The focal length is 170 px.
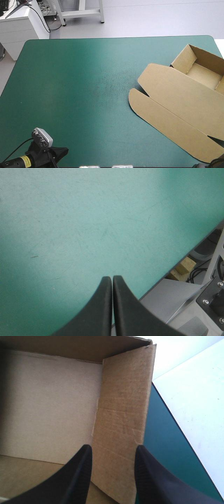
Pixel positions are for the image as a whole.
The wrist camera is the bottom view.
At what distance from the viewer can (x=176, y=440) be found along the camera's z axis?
28.4cm

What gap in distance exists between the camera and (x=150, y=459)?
97 millimetres

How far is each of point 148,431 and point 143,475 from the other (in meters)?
0.20

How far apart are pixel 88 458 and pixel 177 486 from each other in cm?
5.2

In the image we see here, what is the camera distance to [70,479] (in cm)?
7.6

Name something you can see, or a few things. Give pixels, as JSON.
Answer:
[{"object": "tray", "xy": [53, 406]}]

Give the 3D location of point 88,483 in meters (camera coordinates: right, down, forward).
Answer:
(-0.014, 0.045, 0.108)

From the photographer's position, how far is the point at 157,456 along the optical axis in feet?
0.92

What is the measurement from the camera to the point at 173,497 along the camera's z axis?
0.210 ft

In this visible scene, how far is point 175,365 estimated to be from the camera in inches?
13.95

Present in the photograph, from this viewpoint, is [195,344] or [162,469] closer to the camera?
[162,469]

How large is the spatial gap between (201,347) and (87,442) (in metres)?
0.30

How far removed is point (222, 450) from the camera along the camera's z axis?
1.110 feet

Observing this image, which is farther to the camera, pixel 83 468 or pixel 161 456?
pixel 161 456

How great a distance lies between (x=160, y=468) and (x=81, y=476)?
0.133 feet

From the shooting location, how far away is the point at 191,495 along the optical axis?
6.6cm

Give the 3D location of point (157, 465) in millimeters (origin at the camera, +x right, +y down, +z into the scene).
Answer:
(24, 28, 92)

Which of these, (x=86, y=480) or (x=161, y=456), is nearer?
(x=86, y=480)
